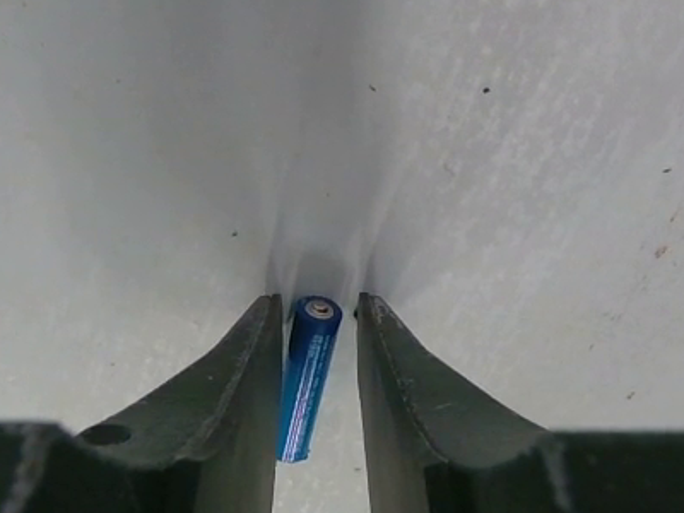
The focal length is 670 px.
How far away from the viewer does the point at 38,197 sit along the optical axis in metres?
0.136

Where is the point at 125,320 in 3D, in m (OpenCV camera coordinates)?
(-0.049, 0.015, 0.152)

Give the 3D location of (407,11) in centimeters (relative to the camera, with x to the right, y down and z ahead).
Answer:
(1.2, -4.4, 11.9)

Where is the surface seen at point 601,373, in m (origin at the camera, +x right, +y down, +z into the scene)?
(0.062, 0.028, 0.162)

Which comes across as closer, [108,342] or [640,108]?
[640,108]

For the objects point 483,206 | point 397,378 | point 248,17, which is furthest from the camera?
point 483,206

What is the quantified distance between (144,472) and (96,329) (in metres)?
0.118

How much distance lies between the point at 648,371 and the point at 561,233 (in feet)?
0.155

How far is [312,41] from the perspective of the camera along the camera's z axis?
0.121 m

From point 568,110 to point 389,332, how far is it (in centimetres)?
5.6

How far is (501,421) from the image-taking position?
0.080m

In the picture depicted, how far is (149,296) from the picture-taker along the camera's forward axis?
14.9 cm

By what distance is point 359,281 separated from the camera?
0.484ft

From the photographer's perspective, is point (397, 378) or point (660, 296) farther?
point (660, 296)

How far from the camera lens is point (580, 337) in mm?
157

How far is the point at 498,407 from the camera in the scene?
0.283 ft

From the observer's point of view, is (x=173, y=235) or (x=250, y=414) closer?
(x=250, y=414)

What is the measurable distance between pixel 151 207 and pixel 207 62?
3.3 cm

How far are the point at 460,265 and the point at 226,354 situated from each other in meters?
0.061

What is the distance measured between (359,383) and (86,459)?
116 millimetres

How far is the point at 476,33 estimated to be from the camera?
12.1 centimetres

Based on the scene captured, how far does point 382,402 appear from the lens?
87 millimetres

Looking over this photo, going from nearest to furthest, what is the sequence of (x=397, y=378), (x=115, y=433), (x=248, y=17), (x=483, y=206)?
(x=115, y=433)
(x=397, y=378)
(x=248, y=17)
(x=483, y=206)
